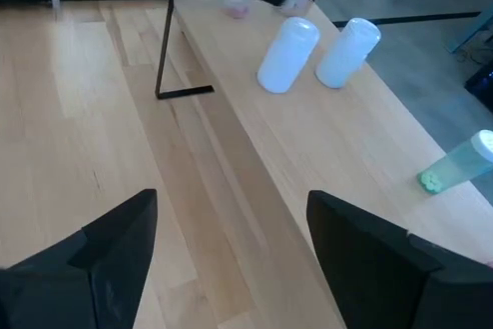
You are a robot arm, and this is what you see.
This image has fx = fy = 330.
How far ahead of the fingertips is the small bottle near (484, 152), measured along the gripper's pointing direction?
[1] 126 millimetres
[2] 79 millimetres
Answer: [1]
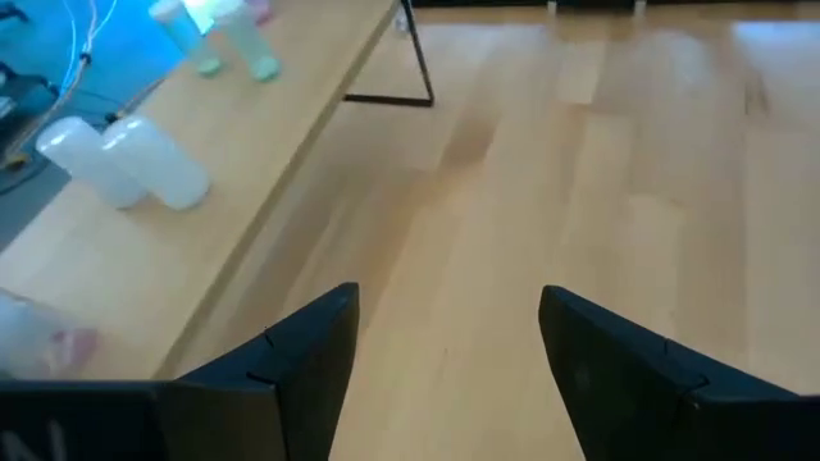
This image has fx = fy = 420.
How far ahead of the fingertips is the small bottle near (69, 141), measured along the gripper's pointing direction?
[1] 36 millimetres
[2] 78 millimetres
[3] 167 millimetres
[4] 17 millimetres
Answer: [3]
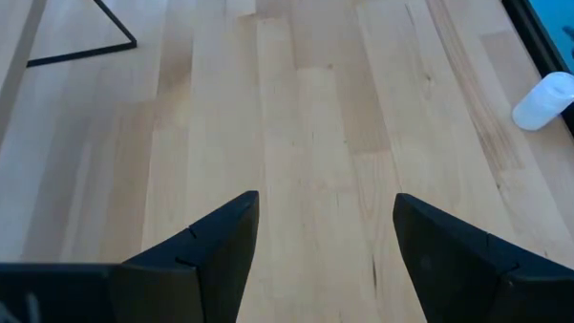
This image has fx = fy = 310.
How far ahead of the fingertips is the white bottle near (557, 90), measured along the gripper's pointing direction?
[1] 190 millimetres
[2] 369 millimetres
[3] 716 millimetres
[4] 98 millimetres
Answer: [1]
